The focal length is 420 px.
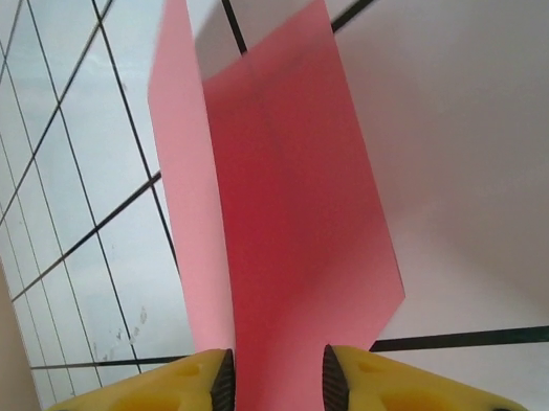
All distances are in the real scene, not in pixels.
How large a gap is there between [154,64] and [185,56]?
0.028m

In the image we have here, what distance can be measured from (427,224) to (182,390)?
0.081m

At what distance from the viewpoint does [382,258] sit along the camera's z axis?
0.419ft

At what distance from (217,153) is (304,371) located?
0.096 metres

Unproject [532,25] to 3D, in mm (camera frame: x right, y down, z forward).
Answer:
(57, -40, 92)

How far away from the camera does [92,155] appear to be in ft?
0.923

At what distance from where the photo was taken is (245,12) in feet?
0.508

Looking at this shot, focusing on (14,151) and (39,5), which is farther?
(14,151)

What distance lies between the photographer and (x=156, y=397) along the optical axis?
0.225 feet

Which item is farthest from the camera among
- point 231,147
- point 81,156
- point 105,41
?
point 81,156

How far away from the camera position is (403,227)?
123 millimetres

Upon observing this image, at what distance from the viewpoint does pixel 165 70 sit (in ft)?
0.656

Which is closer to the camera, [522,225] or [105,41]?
[522,225]

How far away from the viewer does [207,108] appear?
17.9cm

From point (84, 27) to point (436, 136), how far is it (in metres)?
0.235

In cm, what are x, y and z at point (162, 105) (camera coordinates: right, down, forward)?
(-5.5, -5.0, 20.6)

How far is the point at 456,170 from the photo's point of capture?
10.9 cm

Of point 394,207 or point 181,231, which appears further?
point 181,231

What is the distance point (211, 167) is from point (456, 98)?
107mm

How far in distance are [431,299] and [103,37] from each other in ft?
0.741

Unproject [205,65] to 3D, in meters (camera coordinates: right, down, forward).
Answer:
(-0.029, -0.060, 0.177)

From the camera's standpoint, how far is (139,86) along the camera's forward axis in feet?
0.719

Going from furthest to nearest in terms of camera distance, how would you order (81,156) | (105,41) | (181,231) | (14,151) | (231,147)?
(14,151), (81,156), (105,41), (181,231), (231,147)
